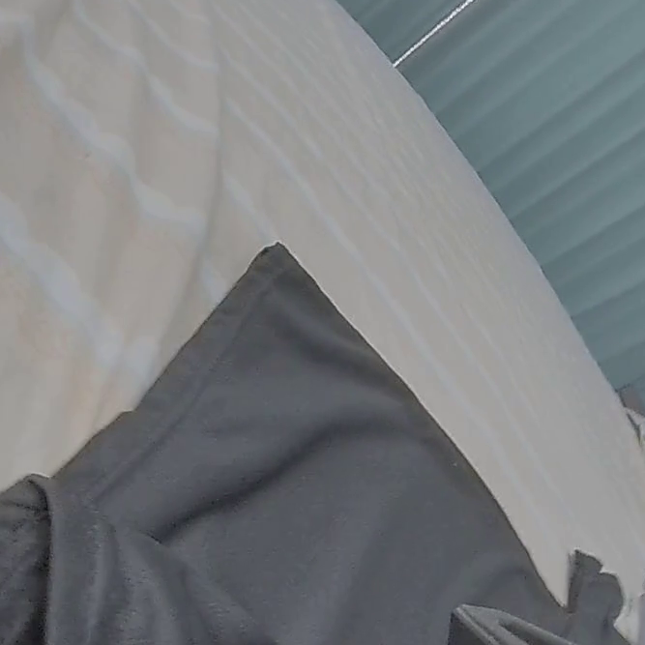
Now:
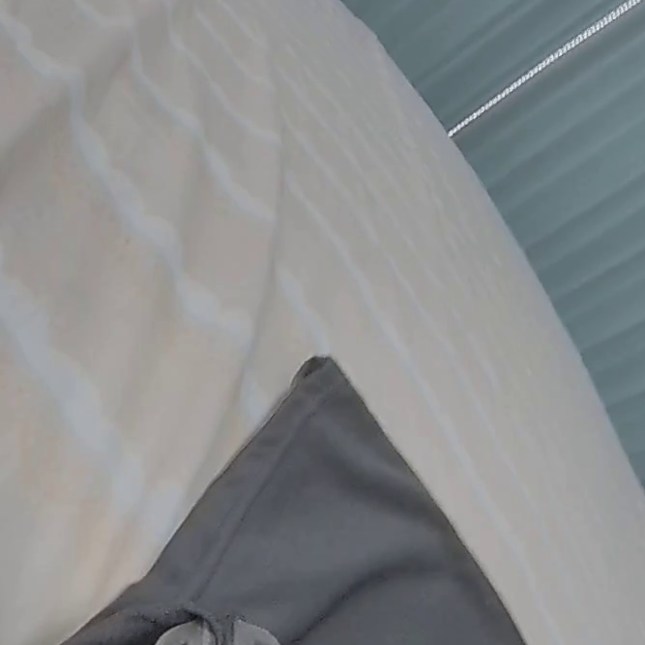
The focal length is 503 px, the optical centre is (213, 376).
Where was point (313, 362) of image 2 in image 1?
[265, 251]
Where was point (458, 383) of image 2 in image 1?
[410, 278]
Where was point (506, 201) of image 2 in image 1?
[456, 123]
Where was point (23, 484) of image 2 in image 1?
[20, 344]
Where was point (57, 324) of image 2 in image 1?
[34, 220]
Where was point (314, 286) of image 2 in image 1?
[261, 191]
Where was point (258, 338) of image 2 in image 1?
[212, 232]
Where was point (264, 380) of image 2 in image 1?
[220, 265]
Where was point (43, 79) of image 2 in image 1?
out of view
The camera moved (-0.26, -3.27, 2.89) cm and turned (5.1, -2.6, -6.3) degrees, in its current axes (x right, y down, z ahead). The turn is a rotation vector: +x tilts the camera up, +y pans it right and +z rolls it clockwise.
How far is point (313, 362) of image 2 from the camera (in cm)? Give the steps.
Match in image 1: (265, 251)
Lens distortion: small
Without the rotation = (265, 251) rotated by (-5.1, 2.6, 6.3) degrees = (298, 305)
Shift in y = 305 − 362 = -57 px
Pixels from centre = 305 − 376 = -71 px
Depth = (focal length × move down − pixels from centre × move ahead) / shift = (503 × (-3.27) − (-71) × 2.89) / (-57) = (-1644.81 − (-205.19)) / (-57) = -1439.62 / (-57) = 25.3 cm
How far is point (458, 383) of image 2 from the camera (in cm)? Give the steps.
Match in image 1: (410, 278)
Lens distortion: too large to triangulate
Estimated depth ≈ 37.7 cm
